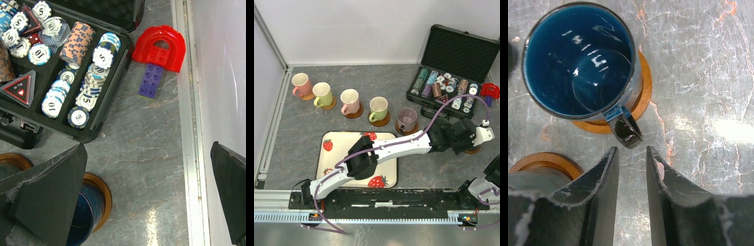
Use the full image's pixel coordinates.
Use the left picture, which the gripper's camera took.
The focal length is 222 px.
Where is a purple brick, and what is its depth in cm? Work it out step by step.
Position in the image: (150, 81)
Endpoints: (145, 96), (156, 65)
Span in the image = sqrt((156 - 145)**2 + (96 - 65)**2) = 33 px
True span ~ 6.3 cm
Depth = focal length * true span / span in the image = 222 * 6.3 / 33 = 42.4 cm
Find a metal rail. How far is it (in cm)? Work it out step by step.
Position in the image: (191, 128)
Endpoints: (180, 123), (201, 122)
Span in the image = sqrt((201 - 180)**2 + (123 - 122)**2) = 21 px
True span ~ 4.0 cm
Depth = focal length * true span / span in the image = 222 * 4.0 / 21 = 42.3 cm
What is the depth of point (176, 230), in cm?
40.0
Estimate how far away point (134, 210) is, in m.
0.41
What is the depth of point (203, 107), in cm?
43.3
